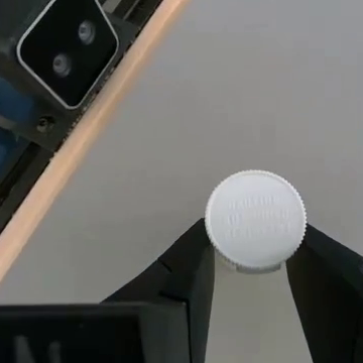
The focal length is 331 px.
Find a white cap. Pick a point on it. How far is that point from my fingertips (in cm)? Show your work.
Where the fingertips would meet: pixel (256, 235), depth ~ 10.9 cm
White cap: pixel (255, 219), depth ~ 8.6 cm
Ahead = object depth - fingertip depth = 8.6 - 10.9 = -2.3 cm
Right of the fingertips ~ -0.2 cm
Down from the fingertips ~ -0.8 cm
Distance = sqrt(ahead**2 + right**2 + down**2) = sqrt((-2.3)**2 + (-0.2)**2 + (-0.8)**2) = 2.4 cm
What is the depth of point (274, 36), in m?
0.18
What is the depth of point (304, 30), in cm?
17.7
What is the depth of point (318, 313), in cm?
7.9
